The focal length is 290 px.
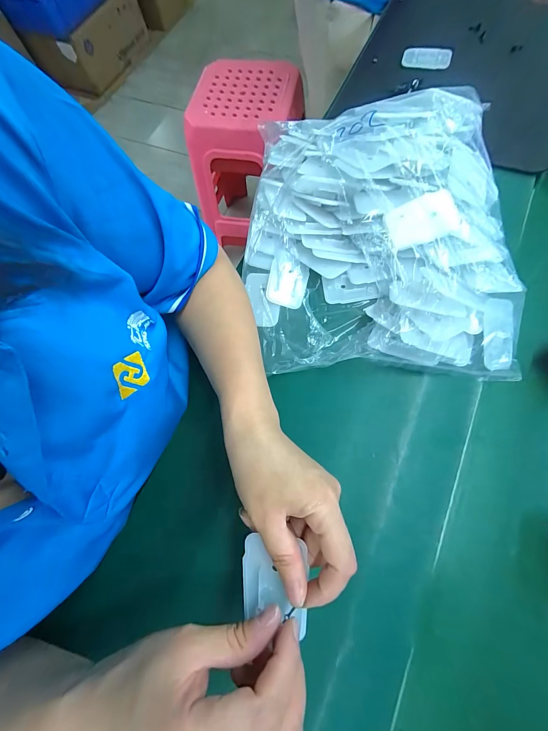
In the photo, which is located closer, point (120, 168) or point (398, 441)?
point (120, 168)

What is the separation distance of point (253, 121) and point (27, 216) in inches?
34.23

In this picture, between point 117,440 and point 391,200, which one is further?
point 391,200

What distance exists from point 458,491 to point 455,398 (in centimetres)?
8.6

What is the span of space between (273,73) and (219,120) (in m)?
0.214

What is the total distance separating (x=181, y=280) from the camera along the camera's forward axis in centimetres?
25.0

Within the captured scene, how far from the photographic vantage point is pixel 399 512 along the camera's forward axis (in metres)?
0.263

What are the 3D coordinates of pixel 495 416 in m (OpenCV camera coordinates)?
(0.220, 0.050, 0.293)

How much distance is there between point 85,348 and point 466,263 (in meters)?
0.332

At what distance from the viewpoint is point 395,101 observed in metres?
0.314

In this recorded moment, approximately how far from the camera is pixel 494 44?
448 millimetres

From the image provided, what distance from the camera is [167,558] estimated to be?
0.865ft

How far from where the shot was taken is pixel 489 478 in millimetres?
277

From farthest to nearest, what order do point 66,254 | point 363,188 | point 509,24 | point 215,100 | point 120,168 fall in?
point 215,100 > point 509,24 > point 363,188 > point 120,168 > point 66,254

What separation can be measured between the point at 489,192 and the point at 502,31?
0.371 meters

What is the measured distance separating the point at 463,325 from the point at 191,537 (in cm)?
32.5

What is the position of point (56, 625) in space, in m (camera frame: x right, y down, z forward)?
(-0.178, 0.212, 0.241)

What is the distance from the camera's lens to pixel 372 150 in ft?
0.997

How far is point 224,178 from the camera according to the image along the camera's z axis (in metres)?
1.167

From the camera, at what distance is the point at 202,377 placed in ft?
1.062

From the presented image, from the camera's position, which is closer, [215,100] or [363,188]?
[363,188]

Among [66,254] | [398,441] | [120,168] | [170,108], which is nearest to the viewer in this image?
[66,254]

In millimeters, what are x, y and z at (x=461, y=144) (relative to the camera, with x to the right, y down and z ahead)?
(195, -230, 307)
